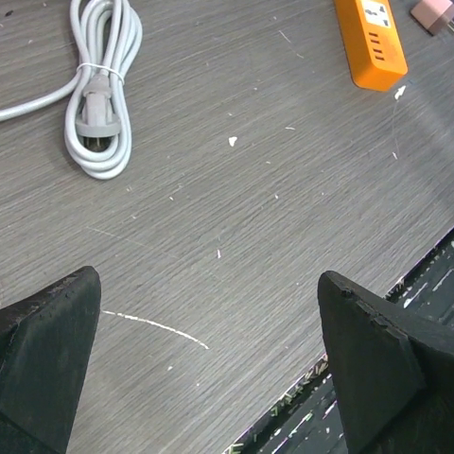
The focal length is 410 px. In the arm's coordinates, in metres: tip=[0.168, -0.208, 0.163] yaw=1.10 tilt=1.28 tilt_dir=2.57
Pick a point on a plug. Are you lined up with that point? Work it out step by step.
Plug: at (98, 125)
Where the gripper would land if lowered straight down: (137, 333)
Gap right in the picture: about -0.043 m
Gap up in the picture: about 0.134 m
Picture right, in the arm's axes = (cos(yaw), sin(yaw)) = (cos(1.10), sin(1.10)) = (0.454, 0.891)
Picture up, in the arm's axes = (-sin(yaw), cos(yaw)) = (-0.891, 0.454)
Move = gap right * picture right + gap up * picture up = -0.043 * (0.454, 0.891) + 0.134 * (-0.891, 0.454) = (-0.139, 0.023) m
Goal = tip + move = (0.168, -0.208) + (-0.139, 0.023) = (0.029, -0.185) m
Length of the move = sqrt((-0.139)^2 + 0.023^2) = 0.141 m
Lined up (within 0.02 m)? 0.141 >= 0.02, so no
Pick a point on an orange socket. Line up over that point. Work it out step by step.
Orange socket: at (377, 63)
Where the gripper would land if lowered straight down: (137, 333)
Gap right in the picture: about 0.218 m
Gap up in the picture: about 0.275 m
Picture right, in the arm's axes = (cos(yaw), sin(yaw)) = (cos(1.10), sin(1.10)) = (0.454, 0.891)
Picture up, in the arm's axes = (-sin(yaw), cos(yaw)) = (-0.891, 0.454)
Move = gap right * picture right + gap up * picture up = 0.218 * (0.454, 0.891) + 0.275 * (-0.891, 0.454) = (-0.146, 0.319) m
Goal = tip + move = (0.168, -0.208) + (-0.146, 0.319) = (0.022, 0.111) m
Length of the move = sqrt((-0.146)^2 + 0.319^2) = 0.351 m
Lined up already (within 0.02 m)? 0.351 >= 0.02, so no
